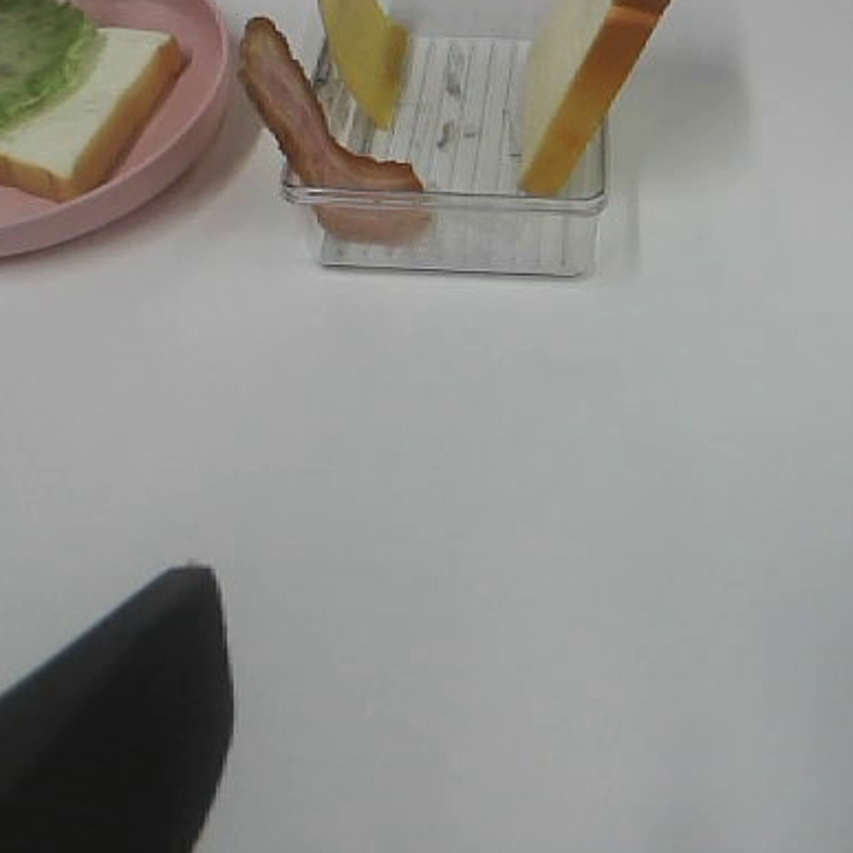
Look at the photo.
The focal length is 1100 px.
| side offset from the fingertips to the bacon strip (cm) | 10 left |
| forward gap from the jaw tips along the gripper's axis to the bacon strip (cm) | 35 |
